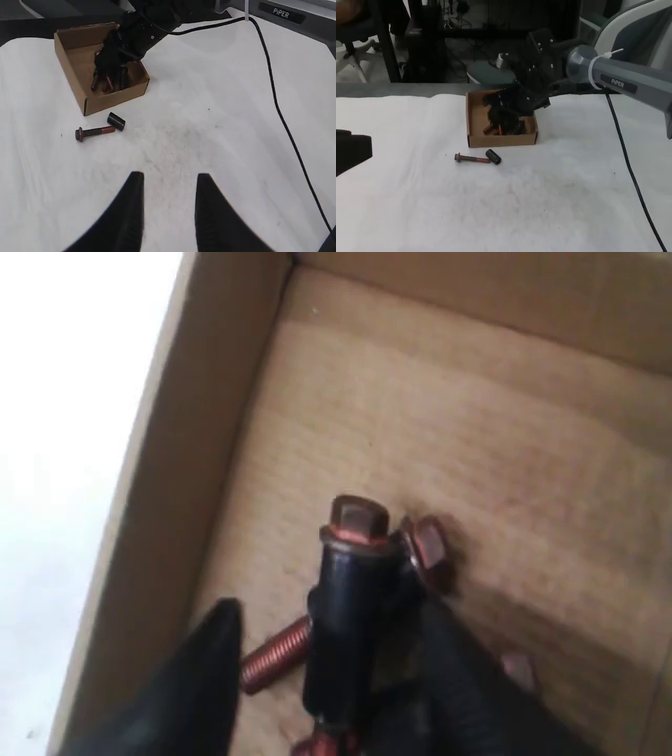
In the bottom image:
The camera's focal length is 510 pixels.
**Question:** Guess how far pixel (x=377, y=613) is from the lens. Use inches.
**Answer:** 4.7

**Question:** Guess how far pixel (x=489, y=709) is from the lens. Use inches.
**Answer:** 2.9

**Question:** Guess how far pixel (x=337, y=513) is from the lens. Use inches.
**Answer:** 4.7

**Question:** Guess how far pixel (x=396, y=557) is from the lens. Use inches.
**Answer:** 4.7

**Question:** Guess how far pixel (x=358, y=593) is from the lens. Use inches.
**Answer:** 4.5

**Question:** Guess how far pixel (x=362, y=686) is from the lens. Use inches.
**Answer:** 4.6

